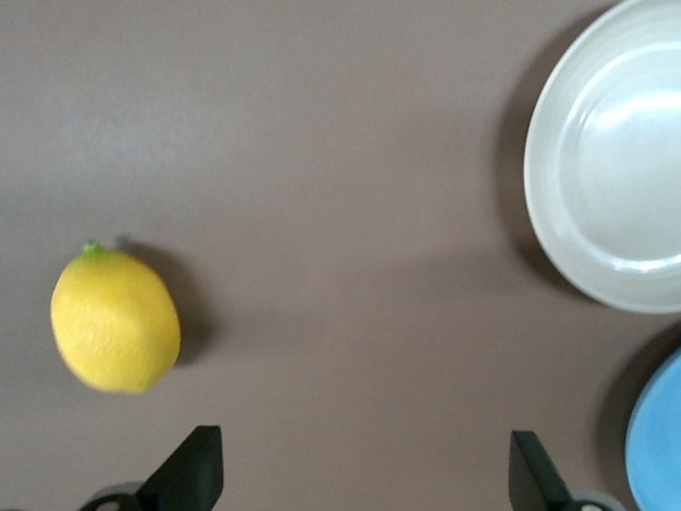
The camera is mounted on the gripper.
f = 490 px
[request] If you cut the photo in half but wanted to keep the part of the plate seen at (661, 153), which half would you keep, left or right?
[reply] right
[request] To back off from the lemon seen at (114, 314), should the gripper head left or right in the camera's view?
[reply] right
